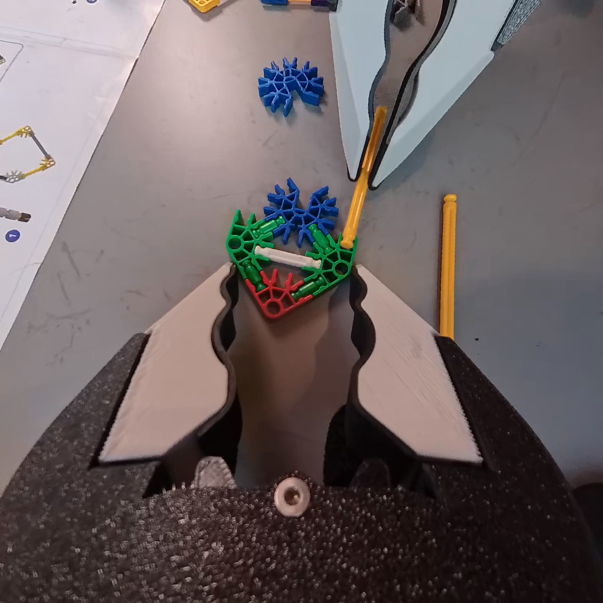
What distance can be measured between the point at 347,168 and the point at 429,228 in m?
0.053

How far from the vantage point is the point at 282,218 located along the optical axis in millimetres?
156

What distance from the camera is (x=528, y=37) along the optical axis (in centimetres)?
19.9

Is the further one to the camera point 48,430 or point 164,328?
point 164,328

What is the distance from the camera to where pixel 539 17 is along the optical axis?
204 millimetres

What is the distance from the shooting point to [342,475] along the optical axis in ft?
0.428

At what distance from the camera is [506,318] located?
15.0cm

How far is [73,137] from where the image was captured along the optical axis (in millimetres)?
172

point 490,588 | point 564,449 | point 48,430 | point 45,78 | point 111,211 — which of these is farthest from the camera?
point 45,78

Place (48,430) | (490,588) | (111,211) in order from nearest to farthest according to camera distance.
(490,588) < (48,430) < (111,211)

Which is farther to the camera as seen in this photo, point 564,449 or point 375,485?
point 564,449

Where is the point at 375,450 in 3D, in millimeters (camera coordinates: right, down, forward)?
(17, 34, 71)

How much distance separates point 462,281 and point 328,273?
67 mm

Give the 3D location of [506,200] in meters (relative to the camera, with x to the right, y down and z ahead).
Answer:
(0.110, -0.054, 0.168)

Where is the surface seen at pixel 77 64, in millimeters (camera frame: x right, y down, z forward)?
(-136, -144, 186)

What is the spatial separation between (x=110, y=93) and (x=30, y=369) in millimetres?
159

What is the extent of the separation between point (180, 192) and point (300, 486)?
157 millimetres

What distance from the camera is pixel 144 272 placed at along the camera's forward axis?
0.153 m

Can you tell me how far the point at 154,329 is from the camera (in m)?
0.094

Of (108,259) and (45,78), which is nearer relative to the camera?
(108,259)

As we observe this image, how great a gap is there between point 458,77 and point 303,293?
10.7cm

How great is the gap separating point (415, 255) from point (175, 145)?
0.474ft

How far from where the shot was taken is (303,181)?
16.9cm
